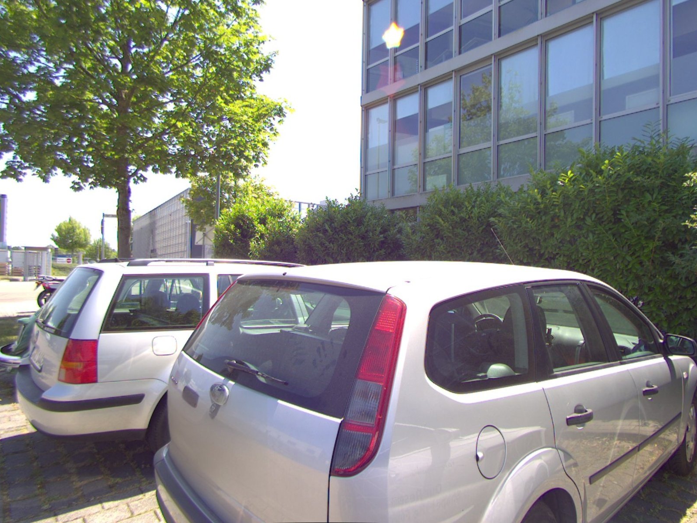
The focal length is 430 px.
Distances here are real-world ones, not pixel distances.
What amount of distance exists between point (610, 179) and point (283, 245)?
789 cm

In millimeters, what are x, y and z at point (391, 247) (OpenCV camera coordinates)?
(990, -316, 10077)

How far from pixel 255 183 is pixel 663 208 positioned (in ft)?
55.6

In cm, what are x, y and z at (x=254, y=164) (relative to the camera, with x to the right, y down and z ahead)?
(-233, -231, 1050)

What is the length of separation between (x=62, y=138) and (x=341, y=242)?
230 inches

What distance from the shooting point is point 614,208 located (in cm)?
582

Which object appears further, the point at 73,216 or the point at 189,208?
the point at 73,216

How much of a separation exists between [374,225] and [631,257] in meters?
5.14

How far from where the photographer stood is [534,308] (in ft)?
8.14

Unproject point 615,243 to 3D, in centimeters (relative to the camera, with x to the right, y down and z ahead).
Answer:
(357, -23, 593)

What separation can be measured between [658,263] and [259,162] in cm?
825

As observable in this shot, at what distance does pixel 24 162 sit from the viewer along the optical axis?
9.31 metres

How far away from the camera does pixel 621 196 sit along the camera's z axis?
5955mm

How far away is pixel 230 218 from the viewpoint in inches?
533

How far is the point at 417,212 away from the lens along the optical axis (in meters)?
9.18

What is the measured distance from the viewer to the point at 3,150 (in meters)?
9.53

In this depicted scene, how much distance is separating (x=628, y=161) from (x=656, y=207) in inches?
29.6

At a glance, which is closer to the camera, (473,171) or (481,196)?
(481,196)

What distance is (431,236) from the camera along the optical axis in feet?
28.9

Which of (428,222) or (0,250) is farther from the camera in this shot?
(0,250)

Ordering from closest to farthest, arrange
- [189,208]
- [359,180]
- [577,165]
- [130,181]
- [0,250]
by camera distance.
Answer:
[577,165]
[130,181]
[359,180]
[189,208]
[0,250]

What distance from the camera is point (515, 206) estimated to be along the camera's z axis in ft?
22.9

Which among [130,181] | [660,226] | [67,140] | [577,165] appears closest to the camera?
[660,226]
